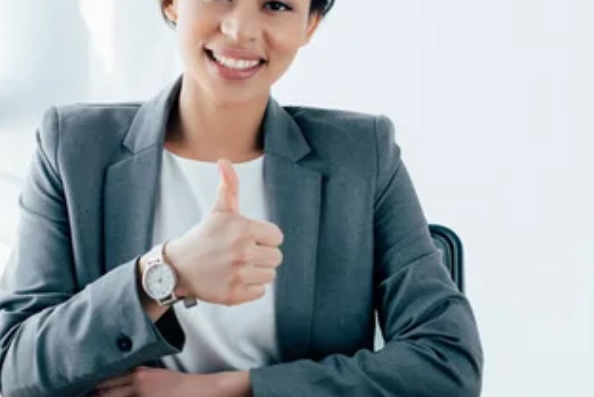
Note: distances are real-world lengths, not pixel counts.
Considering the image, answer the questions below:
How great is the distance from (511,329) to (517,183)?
39 centimetres

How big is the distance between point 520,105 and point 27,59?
4.32 ft

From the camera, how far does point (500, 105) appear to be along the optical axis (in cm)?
338

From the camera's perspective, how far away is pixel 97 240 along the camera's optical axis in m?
1.80

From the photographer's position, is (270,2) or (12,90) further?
(12,90)

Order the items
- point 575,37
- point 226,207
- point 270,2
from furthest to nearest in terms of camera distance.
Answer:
point 575,37 > point 270,2 > point 226,207

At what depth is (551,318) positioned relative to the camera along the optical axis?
11.3 ft

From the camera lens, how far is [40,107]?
3447 millimetres

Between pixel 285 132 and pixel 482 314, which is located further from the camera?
pixel 482 314

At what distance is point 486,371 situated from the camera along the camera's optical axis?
3.46 metres

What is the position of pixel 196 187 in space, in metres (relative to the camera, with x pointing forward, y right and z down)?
(1.88, -0.15, -0.02)

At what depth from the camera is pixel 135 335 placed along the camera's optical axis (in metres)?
1.55

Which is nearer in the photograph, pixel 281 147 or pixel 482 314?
pixel 281 147

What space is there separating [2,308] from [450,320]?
0.60 m

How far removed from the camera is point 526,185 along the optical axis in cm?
339

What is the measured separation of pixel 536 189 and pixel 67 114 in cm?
180

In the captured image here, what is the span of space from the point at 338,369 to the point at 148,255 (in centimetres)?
27

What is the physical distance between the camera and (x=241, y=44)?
1.79 meters

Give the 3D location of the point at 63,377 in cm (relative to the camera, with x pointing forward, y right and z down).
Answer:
(156, -28, 22)

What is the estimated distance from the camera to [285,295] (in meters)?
1.81

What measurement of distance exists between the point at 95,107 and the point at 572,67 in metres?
1.78

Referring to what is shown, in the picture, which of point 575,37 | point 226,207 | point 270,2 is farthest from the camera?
point 575,37

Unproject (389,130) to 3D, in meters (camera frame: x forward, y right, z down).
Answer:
(1.93, 0.14, -0.10)
